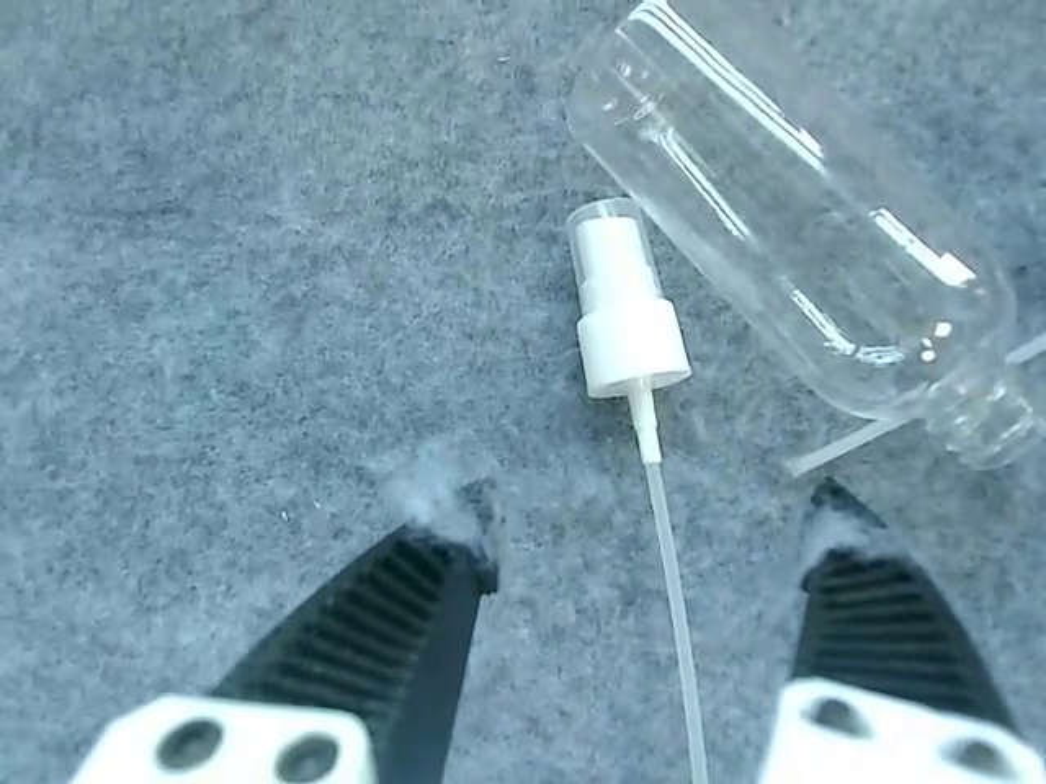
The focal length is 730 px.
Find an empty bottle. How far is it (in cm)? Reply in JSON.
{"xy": [785, 247], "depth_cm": 17.4}
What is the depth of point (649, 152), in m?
0.181
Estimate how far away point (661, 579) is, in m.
0.167
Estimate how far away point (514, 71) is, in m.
0.190
